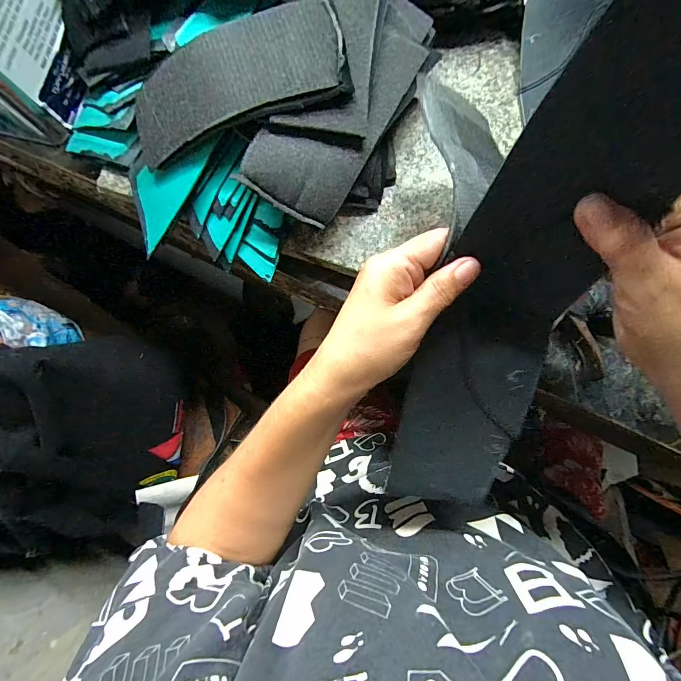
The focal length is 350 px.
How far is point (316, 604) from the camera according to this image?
195mm

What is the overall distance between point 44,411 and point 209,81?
371 mm

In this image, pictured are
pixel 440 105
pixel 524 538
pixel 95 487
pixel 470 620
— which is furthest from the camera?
pixel 95 487

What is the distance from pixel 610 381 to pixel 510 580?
0.188 m

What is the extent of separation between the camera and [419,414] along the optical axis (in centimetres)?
24.8

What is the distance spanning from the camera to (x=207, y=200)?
0.308 meters

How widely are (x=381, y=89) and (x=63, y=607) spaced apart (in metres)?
0.684

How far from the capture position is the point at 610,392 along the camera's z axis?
297mm

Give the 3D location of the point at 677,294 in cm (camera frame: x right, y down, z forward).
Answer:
(16.0, -2.1, 16.4)

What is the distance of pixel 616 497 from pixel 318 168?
3.609ft

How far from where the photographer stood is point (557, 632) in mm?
183

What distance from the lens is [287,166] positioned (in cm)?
27.4

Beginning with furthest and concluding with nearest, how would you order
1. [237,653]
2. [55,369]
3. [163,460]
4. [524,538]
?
[163,460] → [55,369] → [524,538] → [237,653]

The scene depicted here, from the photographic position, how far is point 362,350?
20.3 cm

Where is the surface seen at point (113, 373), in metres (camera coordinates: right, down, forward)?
(-0.286, 0.043, 0.440)

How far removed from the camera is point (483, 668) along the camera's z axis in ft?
0.587

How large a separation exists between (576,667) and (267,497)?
0.197m

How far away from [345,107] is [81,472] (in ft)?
1.613

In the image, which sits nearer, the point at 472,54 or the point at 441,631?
the point at 441,631

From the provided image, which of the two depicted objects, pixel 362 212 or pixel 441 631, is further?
pixel 362 212

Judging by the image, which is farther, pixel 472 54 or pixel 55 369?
pixel 55 369

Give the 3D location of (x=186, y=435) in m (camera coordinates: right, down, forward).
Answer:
(-0.236, 0.147, 0.532)

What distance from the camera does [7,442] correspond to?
1.168 feet
